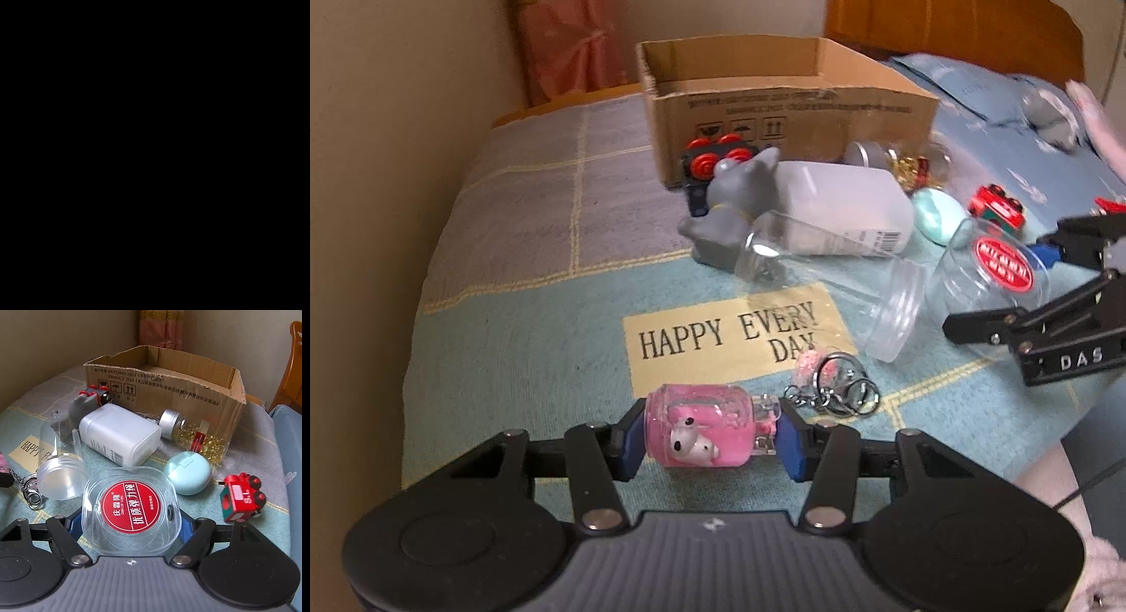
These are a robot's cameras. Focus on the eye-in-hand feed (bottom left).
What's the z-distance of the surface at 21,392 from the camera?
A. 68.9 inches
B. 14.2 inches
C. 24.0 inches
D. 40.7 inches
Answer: B. 14.2 inches
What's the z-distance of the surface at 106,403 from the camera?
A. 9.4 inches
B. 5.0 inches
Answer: A. 9.4 inches
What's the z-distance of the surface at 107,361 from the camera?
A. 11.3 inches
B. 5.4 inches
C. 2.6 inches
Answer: A. 11.3 inches
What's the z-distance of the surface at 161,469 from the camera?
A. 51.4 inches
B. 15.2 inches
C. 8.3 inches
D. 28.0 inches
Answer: C. 8.3 inches
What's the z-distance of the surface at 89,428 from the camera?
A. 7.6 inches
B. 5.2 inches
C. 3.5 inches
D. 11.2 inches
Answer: A. 7.6 inches
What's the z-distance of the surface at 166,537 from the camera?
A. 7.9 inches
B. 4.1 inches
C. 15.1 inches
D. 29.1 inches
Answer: B. 4.1 inches
